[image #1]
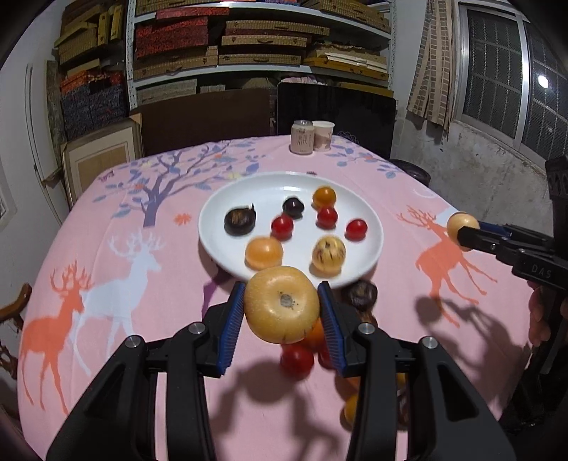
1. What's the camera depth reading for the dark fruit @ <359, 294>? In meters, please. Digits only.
0.217
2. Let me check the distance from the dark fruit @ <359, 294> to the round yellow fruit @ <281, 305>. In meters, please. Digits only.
0.145
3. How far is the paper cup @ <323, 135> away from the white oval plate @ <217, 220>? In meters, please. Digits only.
0.436
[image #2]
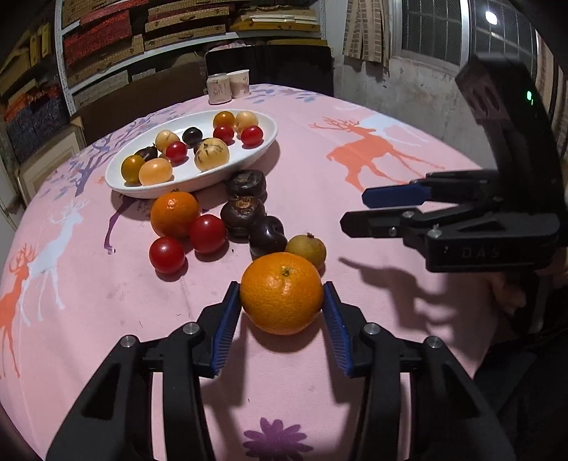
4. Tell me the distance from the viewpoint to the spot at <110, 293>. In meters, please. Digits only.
0.143
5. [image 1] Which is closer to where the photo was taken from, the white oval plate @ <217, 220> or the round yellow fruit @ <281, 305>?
round yellow fruit
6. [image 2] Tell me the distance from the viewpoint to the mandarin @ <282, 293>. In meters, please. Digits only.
0.102
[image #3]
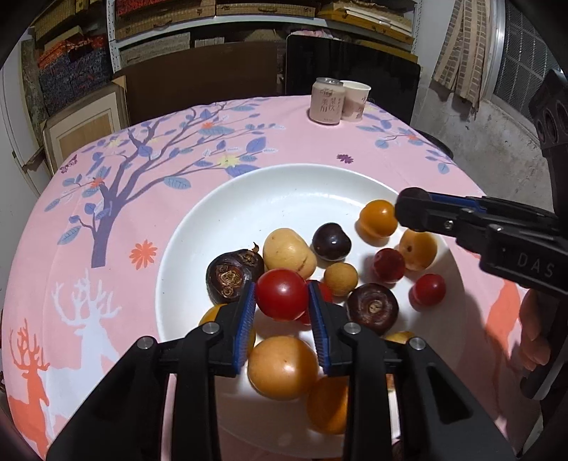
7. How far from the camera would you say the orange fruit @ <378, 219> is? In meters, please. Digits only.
0.185
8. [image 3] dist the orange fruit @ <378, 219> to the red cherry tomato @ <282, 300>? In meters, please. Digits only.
0.128
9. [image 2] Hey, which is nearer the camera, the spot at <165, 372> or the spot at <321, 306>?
spot at <165, 372>
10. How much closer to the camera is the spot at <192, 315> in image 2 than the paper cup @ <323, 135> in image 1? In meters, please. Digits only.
0.443
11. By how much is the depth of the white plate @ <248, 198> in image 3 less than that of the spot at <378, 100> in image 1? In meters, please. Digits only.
1.114
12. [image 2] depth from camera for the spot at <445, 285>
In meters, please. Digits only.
0.135
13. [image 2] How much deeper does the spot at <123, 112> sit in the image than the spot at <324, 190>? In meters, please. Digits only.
0.694
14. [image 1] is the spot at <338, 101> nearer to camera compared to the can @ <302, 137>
no
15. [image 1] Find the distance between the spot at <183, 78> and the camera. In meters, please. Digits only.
1.006
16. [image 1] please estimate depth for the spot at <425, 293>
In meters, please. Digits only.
0.234
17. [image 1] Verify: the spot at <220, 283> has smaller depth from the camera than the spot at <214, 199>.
yes
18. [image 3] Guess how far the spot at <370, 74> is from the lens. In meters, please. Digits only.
0.997
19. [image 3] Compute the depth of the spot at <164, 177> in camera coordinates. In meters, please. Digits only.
0.263
